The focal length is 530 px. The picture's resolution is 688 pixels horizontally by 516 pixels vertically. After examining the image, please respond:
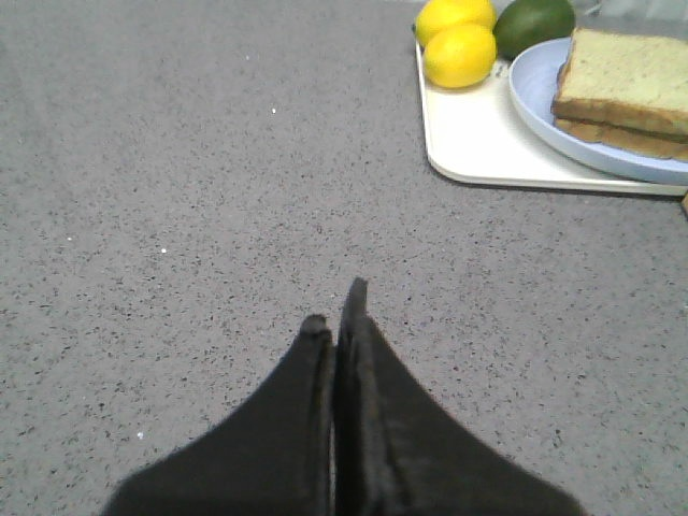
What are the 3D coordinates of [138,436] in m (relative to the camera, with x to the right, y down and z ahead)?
(-0.104, 0.102, 0.267)

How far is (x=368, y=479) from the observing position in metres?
0.068

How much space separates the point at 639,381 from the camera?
0.302 m

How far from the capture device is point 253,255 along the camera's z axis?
0.361 metres

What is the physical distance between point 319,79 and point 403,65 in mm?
98

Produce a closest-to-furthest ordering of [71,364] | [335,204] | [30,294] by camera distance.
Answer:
1. [71,364]
2. [30,294]
3. [335,204]

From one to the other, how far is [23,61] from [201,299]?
0.385m

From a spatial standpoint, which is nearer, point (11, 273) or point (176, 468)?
point (176, 468)

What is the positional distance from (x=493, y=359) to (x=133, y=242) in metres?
0.249

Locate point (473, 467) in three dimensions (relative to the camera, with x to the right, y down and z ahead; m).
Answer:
(0.016, 0.029, 0.065)

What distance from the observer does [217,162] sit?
436mm

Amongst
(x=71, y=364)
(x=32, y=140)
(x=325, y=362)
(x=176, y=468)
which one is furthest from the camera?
(x=32, y=140)

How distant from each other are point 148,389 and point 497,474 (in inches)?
10.22

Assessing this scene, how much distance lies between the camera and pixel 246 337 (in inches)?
12.30

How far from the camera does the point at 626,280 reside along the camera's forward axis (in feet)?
1.178

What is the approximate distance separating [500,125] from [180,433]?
1.243 feet

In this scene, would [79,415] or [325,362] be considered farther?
[79,415]

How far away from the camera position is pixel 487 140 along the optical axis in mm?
474

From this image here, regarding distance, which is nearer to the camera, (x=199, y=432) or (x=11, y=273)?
(x=199, y=432)

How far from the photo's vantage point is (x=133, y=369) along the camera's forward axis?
0.294 metres

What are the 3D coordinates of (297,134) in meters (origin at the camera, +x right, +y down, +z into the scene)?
(-0.043, -0.089, 0.470)

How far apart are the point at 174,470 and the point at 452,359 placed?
26.4 cm

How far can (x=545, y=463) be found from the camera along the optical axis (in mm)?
265
